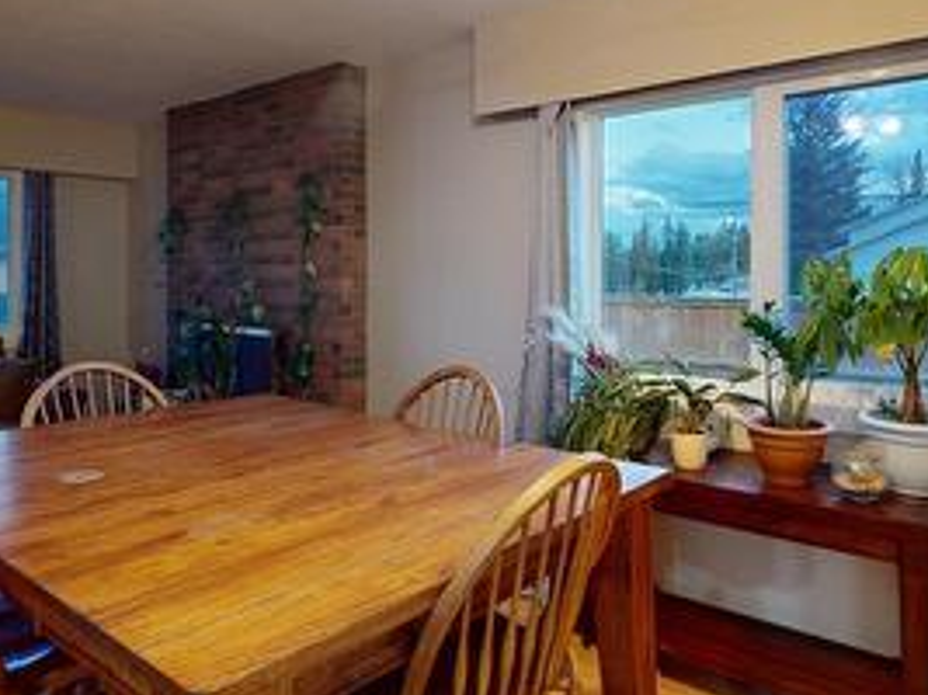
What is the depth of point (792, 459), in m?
1.97
